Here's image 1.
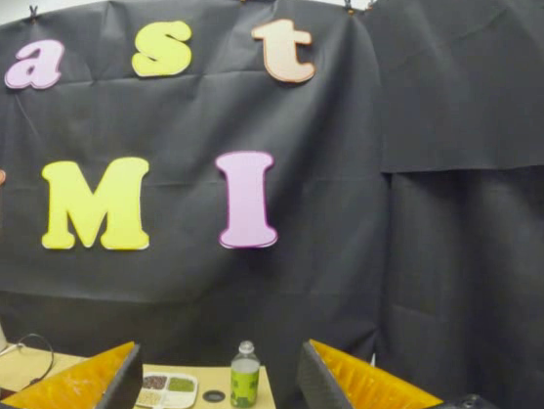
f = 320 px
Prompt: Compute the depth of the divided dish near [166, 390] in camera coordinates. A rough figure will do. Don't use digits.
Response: Twenty-four inches

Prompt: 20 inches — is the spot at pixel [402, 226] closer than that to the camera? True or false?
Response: False

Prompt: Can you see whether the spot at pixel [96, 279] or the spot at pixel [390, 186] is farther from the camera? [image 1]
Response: The spot at pixel [390, 186]

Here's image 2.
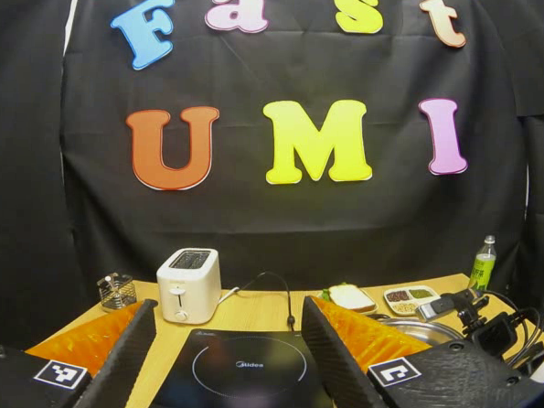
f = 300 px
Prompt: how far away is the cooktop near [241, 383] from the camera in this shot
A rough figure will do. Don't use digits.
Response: Fifteen inches

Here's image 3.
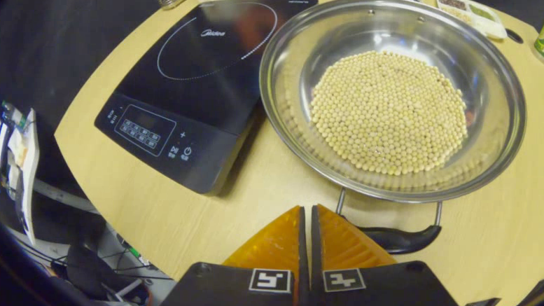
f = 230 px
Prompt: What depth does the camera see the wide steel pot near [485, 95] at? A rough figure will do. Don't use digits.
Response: Seven inches

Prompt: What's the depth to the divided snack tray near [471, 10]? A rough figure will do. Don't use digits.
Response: Ten inches

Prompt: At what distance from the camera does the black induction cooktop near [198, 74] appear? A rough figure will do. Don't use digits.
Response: Ten inches

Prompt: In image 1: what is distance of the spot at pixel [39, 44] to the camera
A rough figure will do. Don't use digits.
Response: Thirty-one inches

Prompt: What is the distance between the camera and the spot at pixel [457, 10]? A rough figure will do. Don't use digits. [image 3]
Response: Ten inches

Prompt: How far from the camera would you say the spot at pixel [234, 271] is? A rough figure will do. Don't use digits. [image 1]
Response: Thirty-six inches

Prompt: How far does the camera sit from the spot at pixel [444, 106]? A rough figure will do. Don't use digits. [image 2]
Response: Thirty-three inches

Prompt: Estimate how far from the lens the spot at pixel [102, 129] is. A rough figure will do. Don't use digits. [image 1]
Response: Thirty-four inches

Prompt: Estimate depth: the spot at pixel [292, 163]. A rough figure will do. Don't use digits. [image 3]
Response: Ten inches

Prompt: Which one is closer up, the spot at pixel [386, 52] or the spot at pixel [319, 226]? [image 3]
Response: The spot at pixel [319, 226]

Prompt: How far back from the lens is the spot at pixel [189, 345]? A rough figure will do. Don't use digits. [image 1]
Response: Thirty-five inches

